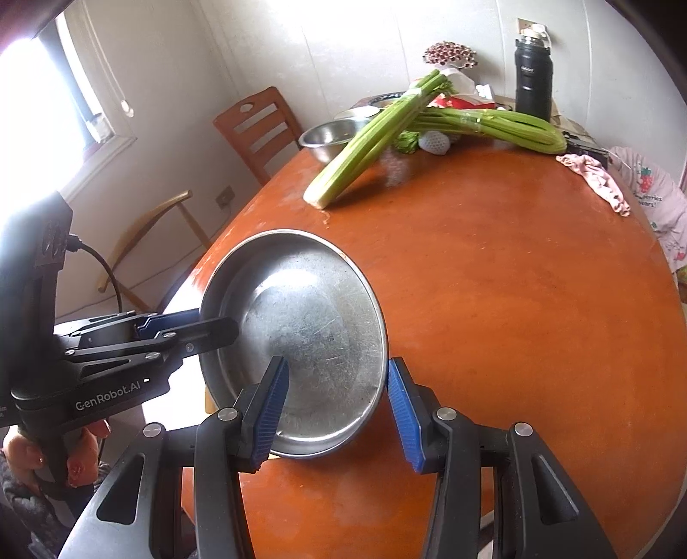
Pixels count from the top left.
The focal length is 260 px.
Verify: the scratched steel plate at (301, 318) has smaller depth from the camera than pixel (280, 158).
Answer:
Yes.
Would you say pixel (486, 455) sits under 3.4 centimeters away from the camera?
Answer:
No.
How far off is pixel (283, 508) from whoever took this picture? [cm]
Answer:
17.7 centimeters.
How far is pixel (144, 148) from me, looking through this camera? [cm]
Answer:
71.2 centimeters.
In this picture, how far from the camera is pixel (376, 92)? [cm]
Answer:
87.2 centimeters.
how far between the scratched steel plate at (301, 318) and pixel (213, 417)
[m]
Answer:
0.091 meters.
